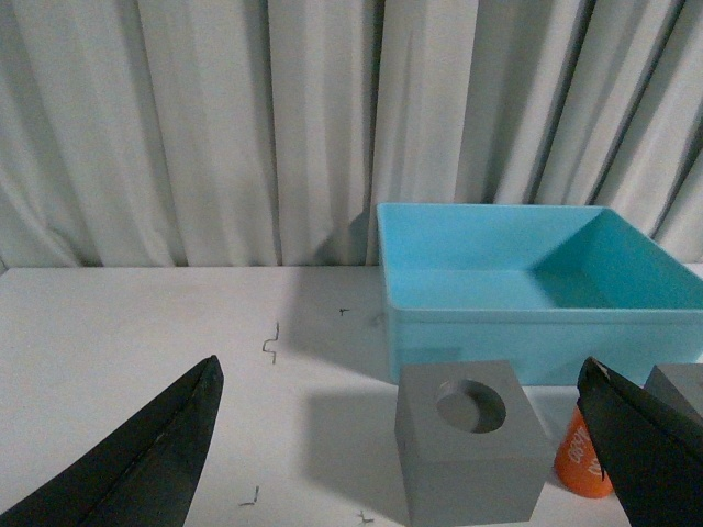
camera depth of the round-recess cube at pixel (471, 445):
0.287 m
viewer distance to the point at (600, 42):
0.479 m
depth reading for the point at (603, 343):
0.403 m
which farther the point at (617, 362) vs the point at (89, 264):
The point at (89, 264)
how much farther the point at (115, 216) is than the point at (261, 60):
0.090 m
